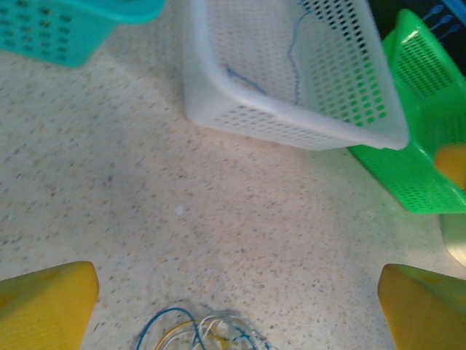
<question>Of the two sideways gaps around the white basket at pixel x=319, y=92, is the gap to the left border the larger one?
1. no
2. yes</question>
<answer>2. yes</answer>
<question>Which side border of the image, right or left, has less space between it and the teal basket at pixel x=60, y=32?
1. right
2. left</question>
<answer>2. left</answer>
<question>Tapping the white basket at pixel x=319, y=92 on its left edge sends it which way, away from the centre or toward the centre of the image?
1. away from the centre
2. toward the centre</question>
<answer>1. away from the centre</answer>
